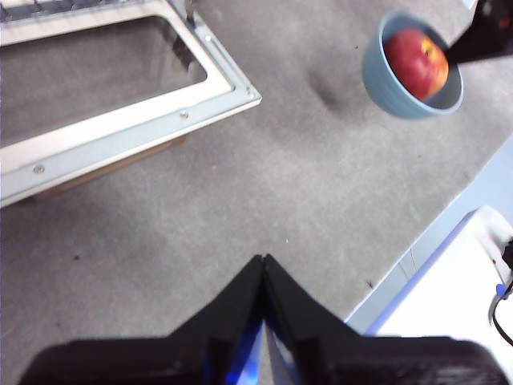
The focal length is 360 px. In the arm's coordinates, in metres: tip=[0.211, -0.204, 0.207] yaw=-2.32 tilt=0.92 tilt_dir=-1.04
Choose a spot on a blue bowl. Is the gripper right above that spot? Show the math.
Blue bowl: at (385, 90)
Going straight down, the gripper lands at: (175, 346)
Error right in the picture ~ 0.169 m
Error up in the picture ~ 0.237 m
Picture right, in the arm's axes = (cos(yaw), sin(yaw)) = (cos(-2.32), sin(-2.32)) = (-0.681, -0.732)
Picture up, in the arm's axes = (-sin(yaw), cos(yaw)) = (0.732, -0.681)
Move = error right * picture right + error up * picture up = 0.169 * (-0.681, -0.732) + 0.237 * (0.732, -0.681) = (0.058, -0.285) m
Target = tip + move = (0.211, -0.204) + (0.058, -0.285) = (0.269, -0.489) m
Length of the move = sqrt(0.058**2 + (-0.285)**2) = 0.291 m
Lined up (within 0.02 m)? 0.291 >= 0.02, so no
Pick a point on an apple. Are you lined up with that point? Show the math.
Apple: at (418, 60)
Going straight down, the gripper lands at: (175, 346)
Error right in the picture ~ 0.191 m
Error up in the picture ~ 0.259 m
Picture right, in the arm's axes = (cos(yaw), sin(yaw)) = (cos(-2.32), sin(-2.32)) = (-0.681, -0.732)
Picture up, in the arm's axes = (-sin(yaw), cos(yaw)) = (0.732, -0.681)
Move = error right * picture right + error up * picture up = 0.191 * (-0.681, -0.732) + 0.259 * (0.732, -0.681) = (0.060, -0.316) m
Target = tip + move = (0.211, -0.204) + (0.060, -0.316) = (0.271, -0.520) m
Length of the move = sqrt(0.060**2 + (-0.316)**2) = 0.322 m
Lined up (within 0.02 m)? 0.322 >= 0.02, so no
